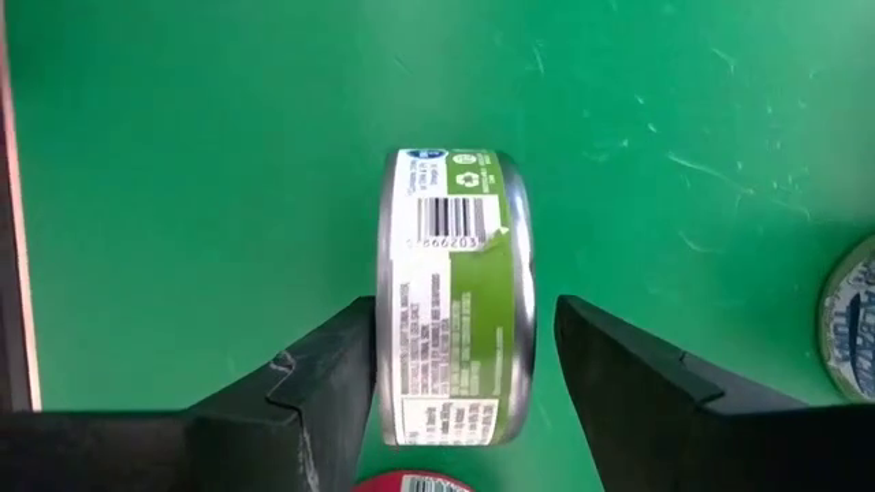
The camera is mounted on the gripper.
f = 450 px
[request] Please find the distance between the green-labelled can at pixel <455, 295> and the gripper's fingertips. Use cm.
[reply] 2.0 centimeters
